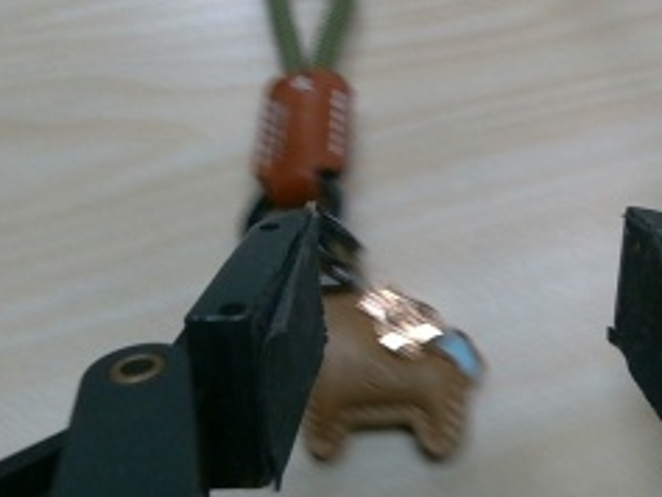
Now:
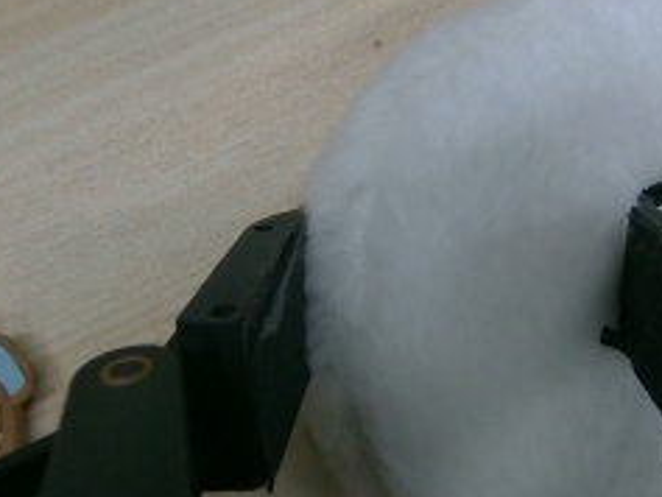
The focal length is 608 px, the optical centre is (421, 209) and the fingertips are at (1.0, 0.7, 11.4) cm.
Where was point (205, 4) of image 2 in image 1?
[581, 149]
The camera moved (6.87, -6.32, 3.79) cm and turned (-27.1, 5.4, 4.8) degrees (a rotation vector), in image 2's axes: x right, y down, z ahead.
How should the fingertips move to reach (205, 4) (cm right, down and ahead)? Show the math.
Match in image 1: (581, 149)
Lens distortion: small
Without the rotation = (581, 149) rotated by (27.1, -5.4, -4.8) degrees = (524, -191)
Shift in x = 524 - 205 = 319 px
Pixels from centre = 524 - 421 = 103 px
Depth = (focal length × move right - pixels from centre × move ahead) / shift = (608 × 6.87 - 103 × 3.79) / 319 = (4176.96 - 390.37) / 319 = 3786.59 / 319 = 11.9 cm
Right of the camera = (x - centre x) × depth / focal length = (205 - 421) × 11.9 / 608 = -4.2 cm
Down from the camera = (y - centre y) × depth / focal length = (4 - 209) × 11.9 / 608 = -4.0 cm
From the fingertips = (right, down, depth) - fingertips = (-4.2, -4.0, 11.9) - (1.0, 0.7, 11.4) = (-5.2, -4.7, 0.5) cm
Is that point where the fingertips would close? no
